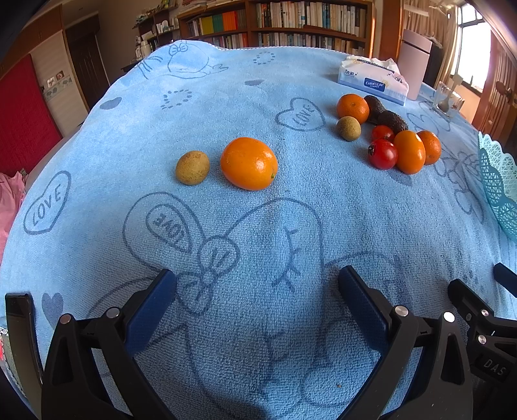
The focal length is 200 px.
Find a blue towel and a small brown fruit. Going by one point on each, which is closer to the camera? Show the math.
Blue towel: pixel (97, 136), depth ≈ 16.4 cm
Small brown fruit: pixel (193, 167), depth ≈ 13.9 cm
Depths: 13.9 < 16.4
Closer to the camera: small brown fruit
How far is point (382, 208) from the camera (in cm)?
13.1
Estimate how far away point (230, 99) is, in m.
0.233
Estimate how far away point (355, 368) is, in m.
0.071
